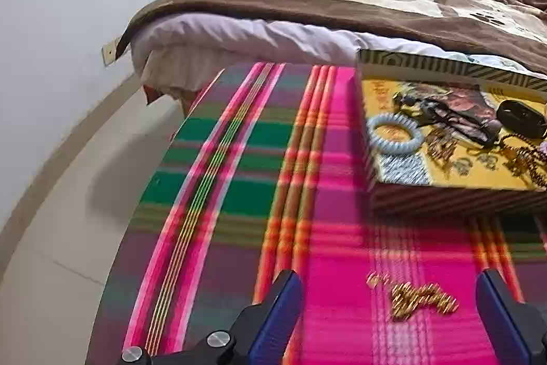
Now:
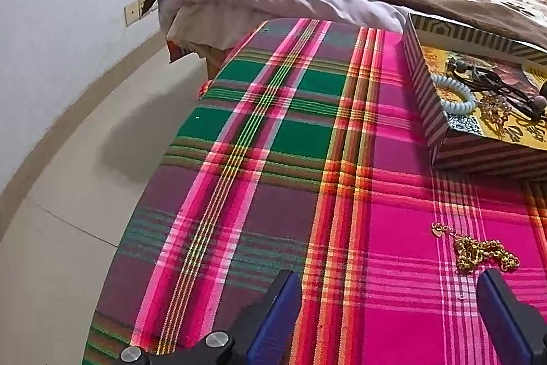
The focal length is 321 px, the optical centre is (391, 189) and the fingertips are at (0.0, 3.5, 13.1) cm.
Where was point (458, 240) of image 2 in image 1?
[394, 288]
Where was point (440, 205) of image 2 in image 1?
[378, 253]
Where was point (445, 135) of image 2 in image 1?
[376, 186]
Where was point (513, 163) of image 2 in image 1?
[456, 203]
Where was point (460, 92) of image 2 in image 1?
[407, 128]
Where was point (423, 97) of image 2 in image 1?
[364, 142]
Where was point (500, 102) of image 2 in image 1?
[448, 135]
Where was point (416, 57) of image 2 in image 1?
[359, 99]
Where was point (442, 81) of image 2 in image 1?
[388, 118]
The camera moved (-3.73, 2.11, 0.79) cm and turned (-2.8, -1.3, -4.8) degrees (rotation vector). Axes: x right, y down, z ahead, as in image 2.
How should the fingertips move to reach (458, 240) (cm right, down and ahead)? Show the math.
In image 1: (394, 288)
Lens distortion: small
Without the rotation = (394, 288) rotated by (2.8, 1.3, 4.8) degrees = (394, 271)
Shift in x = 394 − 458 = -64 px
Pixels from centre = 394 − 391 = 3 px
Depth = (focal length × move right − pixels from centre × move ahead) / shift = (321 × (-3.73) − 3 × 0.79) / (-64) = (-1197.33 − 2.37) / (-64) = -1199.7 / (-64) = 18.7 cm
Right of the camera = (x − centre x) × depth / focal length = (458 − 391) × 18.7 / 321 = 3.9 cm
Down from the camera = (y − centre y) × depth / focal length = (240 − 189) × 18.7 / 321 = 3.0 cm
Offset = (right, down, depth) − fingertips = (3.9, 3.0, 18.7) − (0.0, 3.5, 13.1) = (3.9, -0.5, 5.6) cm
Is that point where the fingertips would close? no
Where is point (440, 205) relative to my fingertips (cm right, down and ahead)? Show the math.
In image 1: (378, 253)
Lens distortion: small
Without the rotation = (378, 253) rotated by (2.8, 1.3, 4.8) degrees = (381, 236)
Shift in x = 381 − 440 = -59 px
Pixels from centre = 381 − 391 = -10 px
Depth = (focal length × move right − pixels from centre × move ahead) / shift = (321 × (-3.73) − (-10) × 0.79) / (-59) = (-1197.33 − (-7.9)) / (-59) = -1189.43 / (-59) = 20.2 cm
Right of the camera = (x − centre x) × depth / focal length = (440 − 391) × 20.2 / 321 = 3.1 cm
Down from the camera = (y − centre y) × depth / focal length = (205 − 189) × 20.2 / 321 = 1.0 cm
Offset = (right, down, depth) − fingertips = (3.1, 1.0, 20.2) − (0.0, 3.5, 13.1) = (3.1, -2.5, 7.1) cm
Is that point where the fingertips would close? no
